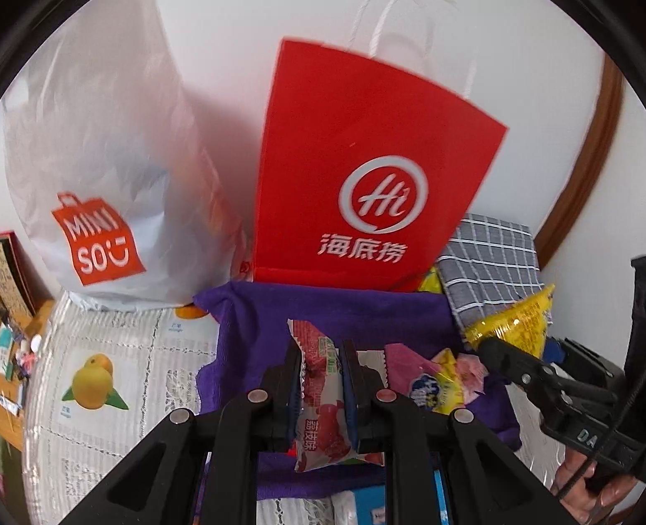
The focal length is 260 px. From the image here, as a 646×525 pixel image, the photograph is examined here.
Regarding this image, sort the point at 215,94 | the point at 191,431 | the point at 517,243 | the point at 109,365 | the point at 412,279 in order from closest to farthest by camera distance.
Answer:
the point at 191,431 → the point at 109,365 → the point at 215,94 → the point at 412,279 → the point at 517,243

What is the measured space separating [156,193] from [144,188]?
11 millimetres

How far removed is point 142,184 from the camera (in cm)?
14.0

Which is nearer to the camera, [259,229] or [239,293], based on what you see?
[259,229]

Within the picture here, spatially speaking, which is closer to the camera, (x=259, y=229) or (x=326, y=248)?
(x=259, y=229)

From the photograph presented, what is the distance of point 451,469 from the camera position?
49mm

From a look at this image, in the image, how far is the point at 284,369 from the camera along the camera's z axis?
0.300 ft

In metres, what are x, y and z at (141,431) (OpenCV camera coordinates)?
(-0.167, 0.149, 0.149)

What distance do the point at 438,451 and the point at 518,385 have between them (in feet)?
0.27

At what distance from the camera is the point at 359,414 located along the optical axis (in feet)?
0.24

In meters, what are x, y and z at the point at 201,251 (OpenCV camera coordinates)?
(-0.116, -0.012, 0.226)

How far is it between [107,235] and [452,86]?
0.45m

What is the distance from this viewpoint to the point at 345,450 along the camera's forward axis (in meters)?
0.08

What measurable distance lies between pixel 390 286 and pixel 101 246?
329 millimetres

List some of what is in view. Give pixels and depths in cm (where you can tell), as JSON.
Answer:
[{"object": "fruit-print tablecloth", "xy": [96, 367]}, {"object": "red paper bag", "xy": [366, 180], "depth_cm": 21.1}, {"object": "purple cloth", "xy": [283, 322]}, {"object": "red-and-white snack packet", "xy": [320, 397], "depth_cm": 9.6}, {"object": "white plastic shopping bag", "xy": [100, 159]}]

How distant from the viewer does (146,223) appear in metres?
0.16

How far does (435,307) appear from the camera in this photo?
1.060ft

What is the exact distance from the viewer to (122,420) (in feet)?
0.48
